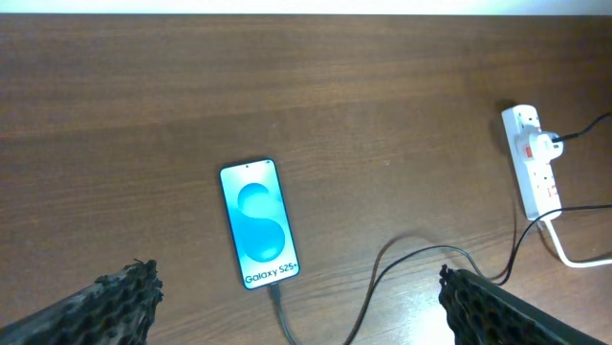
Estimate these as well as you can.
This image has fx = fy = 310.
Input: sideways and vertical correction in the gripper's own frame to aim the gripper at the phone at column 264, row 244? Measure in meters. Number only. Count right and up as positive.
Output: (-0.055, -0.188)
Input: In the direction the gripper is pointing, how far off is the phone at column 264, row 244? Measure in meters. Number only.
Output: 0.249
